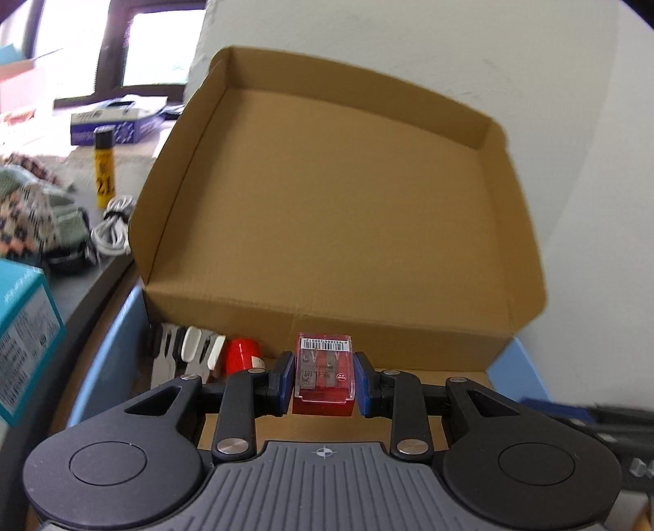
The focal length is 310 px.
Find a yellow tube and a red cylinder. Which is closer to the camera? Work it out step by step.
Yellow tube: at (103, 168), depth ≈ 27.0 cm
Red cylinder: at (241, 353), depth ≈ 20.1 cm
Comparison: 20.1 < 27.0
Closer: red cylinder
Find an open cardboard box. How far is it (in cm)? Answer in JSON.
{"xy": [328, 195], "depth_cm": 25.4}
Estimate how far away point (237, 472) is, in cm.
5.0
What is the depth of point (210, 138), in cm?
24.7
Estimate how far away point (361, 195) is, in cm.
26.3
